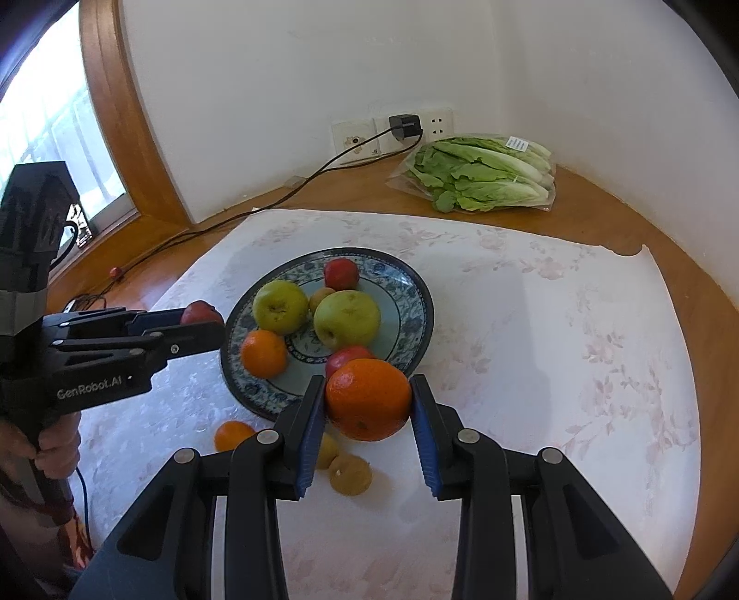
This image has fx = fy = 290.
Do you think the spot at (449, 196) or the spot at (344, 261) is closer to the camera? The spot at (344, 261).
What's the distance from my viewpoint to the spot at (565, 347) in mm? 178 mm.
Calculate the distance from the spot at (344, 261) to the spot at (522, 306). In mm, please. 155 mm.
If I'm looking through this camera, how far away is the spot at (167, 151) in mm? 373 mm.
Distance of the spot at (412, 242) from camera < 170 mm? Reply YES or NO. NO.
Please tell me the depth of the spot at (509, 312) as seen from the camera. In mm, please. 212 mm.
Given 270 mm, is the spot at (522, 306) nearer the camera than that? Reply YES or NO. YES.
